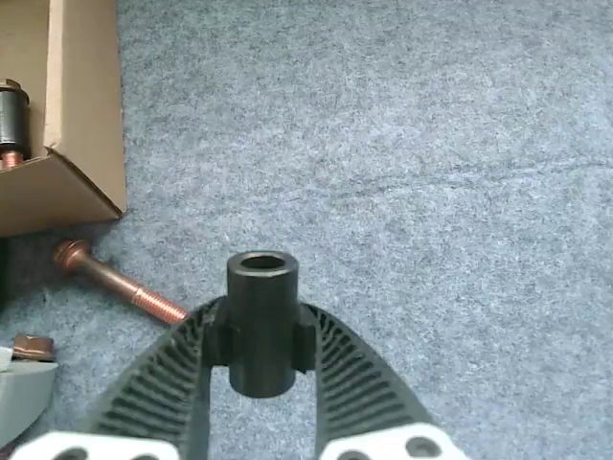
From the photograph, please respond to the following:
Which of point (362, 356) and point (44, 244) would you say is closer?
point (362, 356)

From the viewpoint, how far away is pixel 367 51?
10.21 inches

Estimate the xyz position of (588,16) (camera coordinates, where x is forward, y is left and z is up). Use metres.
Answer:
(0.265, -0.177, 0.126)

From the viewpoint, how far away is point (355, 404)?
0.280ft

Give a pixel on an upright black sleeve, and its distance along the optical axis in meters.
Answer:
(261, 287), 0.108 meters

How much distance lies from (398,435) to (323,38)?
0.786 feet

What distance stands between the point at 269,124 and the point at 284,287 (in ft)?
0.494

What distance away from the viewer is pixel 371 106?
9.65 inches

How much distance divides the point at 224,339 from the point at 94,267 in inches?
4.64

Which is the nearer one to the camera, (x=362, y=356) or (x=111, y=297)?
(x=362, y=356)

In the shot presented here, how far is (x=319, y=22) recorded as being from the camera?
0.268 metres

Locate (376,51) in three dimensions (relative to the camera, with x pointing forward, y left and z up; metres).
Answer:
(0.259, -0.046, 0.102)

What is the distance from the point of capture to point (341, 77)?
253mm

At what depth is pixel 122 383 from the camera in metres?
0.088

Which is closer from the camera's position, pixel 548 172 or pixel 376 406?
pixel 376 406

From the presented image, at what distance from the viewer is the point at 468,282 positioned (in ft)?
0.678

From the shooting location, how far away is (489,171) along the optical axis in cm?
22.8

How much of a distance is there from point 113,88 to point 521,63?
0.232m
